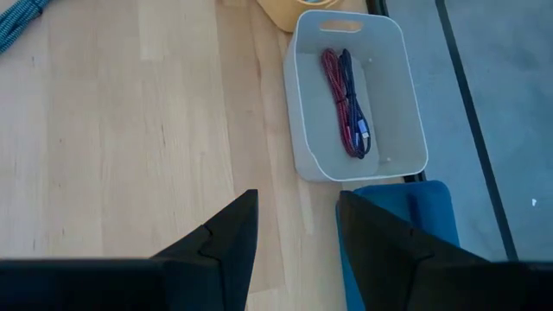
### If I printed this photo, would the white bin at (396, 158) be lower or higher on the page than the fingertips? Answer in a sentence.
The white bin at (396, 158) is higher in the photo.

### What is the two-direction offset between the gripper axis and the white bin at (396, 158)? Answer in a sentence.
It's 14.5 centimetres right and 7.6 centimetres down.

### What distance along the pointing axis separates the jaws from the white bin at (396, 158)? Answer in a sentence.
That'd be 23.9 centimetres.

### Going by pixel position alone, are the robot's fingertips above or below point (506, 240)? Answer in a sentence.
In the image, the robot's fingertips are above point (506, 240).

